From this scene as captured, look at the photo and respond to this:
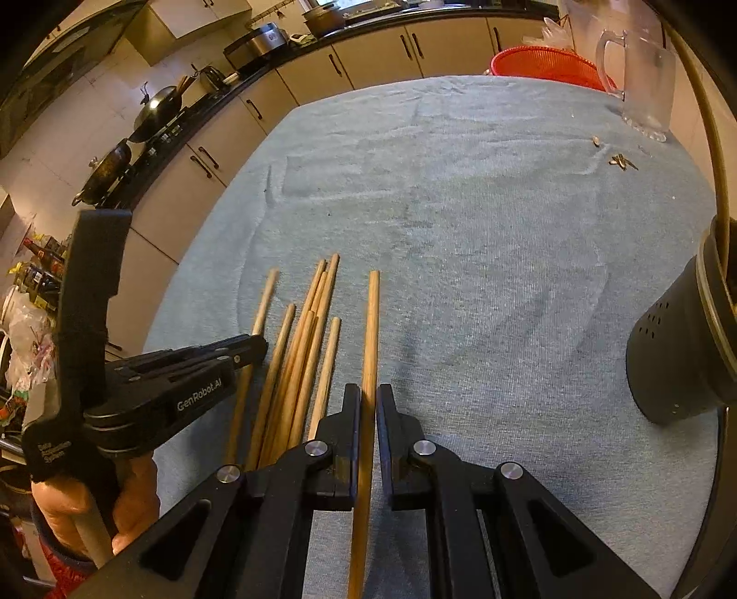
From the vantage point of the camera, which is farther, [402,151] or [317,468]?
[402,151]

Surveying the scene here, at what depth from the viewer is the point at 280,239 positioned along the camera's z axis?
10.24 inches

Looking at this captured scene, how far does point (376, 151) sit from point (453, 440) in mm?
286

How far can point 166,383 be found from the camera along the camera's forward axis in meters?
0.092

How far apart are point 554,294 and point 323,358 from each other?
15.8 centimetres

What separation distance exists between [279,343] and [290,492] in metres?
0.151

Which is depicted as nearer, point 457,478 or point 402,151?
point 457,478

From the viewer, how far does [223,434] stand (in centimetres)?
19.1

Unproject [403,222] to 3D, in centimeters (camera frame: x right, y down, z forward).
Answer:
(3.3, -7.7, 21.5)

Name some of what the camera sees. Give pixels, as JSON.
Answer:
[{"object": "dark perforated utensil holder", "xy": [677, 360]}, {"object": "clear plastic jug", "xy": [645, 79]}, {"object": "red basket", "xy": [548, 65]}]

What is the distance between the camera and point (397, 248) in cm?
20.6

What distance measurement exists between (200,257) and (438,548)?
367 mm

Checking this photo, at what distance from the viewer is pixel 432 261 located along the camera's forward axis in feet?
0.624

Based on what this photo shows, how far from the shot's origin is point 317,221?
25.1cm

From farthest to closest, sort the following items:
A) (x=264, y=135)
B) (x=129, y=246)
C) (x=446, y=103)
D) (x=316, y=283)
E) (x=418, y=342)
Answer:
(x=264, y=135)
(x=129, y=246)
(x=446, y=103)
(x=316, y=283)
(x=418, y=342)

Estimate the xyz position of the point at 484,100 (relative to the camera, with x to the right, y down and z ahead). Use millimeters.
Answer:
(161, -287, 262)

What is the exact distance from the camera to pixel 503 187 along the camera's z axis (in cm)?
19.6

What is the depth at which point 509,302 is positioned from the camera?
159 millimetres
